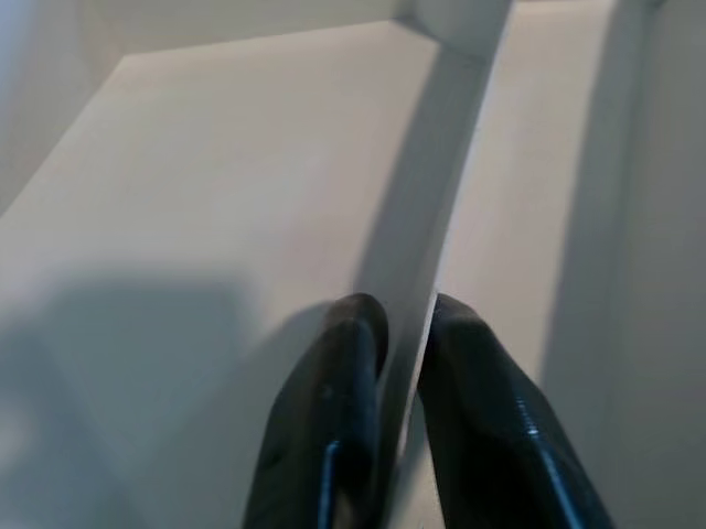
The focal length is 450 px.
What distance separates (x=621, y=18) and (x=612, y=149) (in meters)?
0.061

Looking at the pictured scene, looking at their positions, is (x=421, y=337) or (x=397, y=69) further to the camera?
(x=397, y=69)

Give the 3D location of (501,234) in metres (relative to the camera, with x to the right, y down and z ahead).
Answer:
(0.039, -0.008, 0.123)

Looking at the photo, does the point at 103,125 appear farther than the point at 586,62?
Yes

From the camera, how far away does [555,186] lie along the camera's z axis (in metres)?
0.130

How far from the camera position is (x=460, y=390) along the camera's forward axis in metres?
0.068

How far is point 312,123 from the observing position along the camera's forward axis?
0.166 metres

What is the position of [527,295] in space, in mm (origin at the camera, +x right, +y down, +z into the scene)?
(43, 8, 114)

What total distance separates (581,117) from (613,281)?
0.062 metres

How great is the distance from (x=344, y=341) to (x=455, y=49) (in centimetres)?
13.8

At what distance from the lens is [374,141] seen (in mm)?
152

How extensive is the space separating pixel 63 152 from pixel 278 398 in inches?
7.76

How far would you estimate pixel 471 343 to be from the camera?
73 mm

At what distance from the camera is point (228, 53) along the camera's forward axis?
0.210m

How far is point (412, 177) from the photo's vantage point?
0.138m

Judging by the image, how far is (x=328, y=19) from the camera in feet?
0.627

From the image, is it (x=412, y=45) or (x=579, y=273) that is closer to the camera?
(x=579, y=273)

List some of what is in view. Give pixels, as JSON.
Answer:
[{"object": "thin rib", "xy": [434, 237]}]
